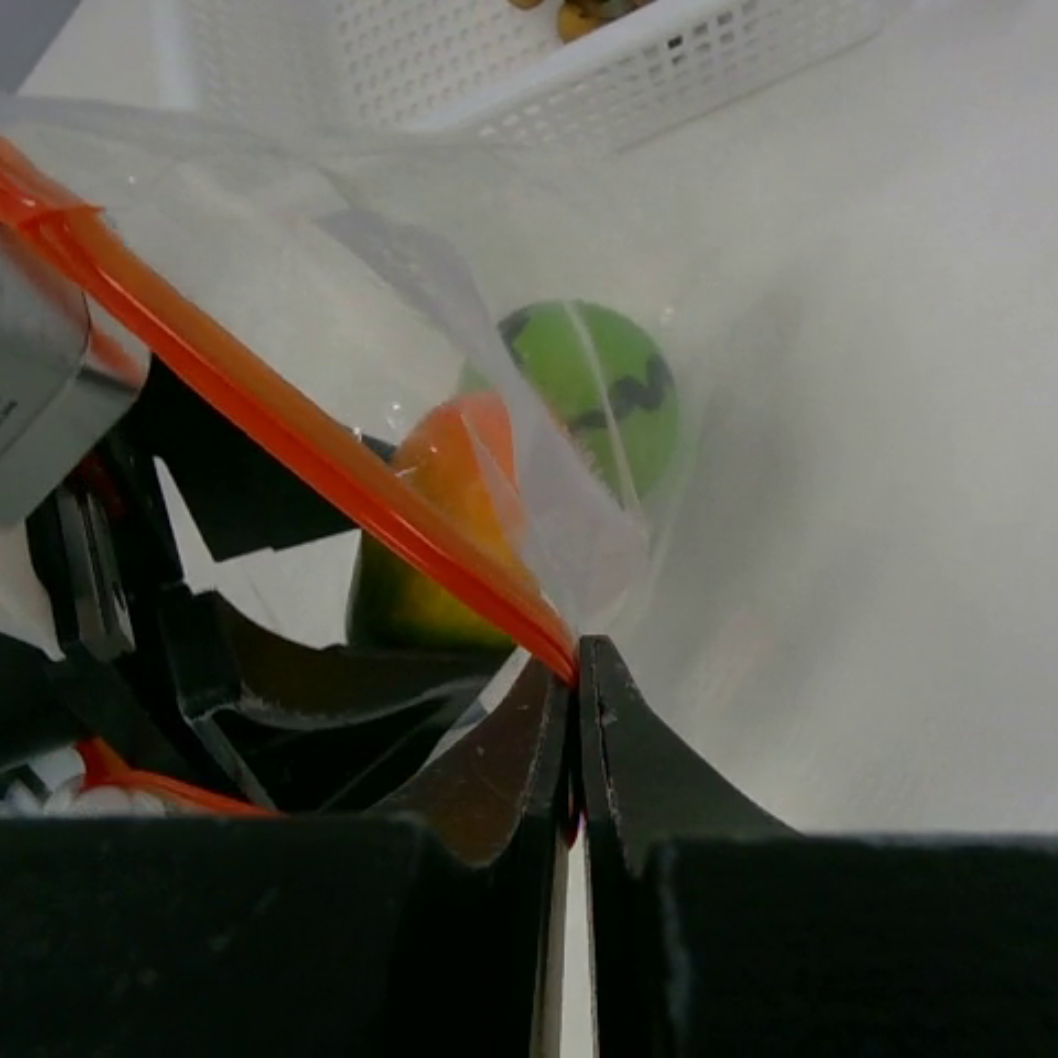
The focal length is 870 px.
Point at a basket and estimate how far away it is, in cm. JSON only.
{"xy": [523, 98], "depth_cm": 32.7}
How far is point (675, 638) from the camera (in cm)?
36.3
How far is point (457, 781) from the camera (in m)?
0.085
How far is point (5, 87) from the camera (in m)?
0.585
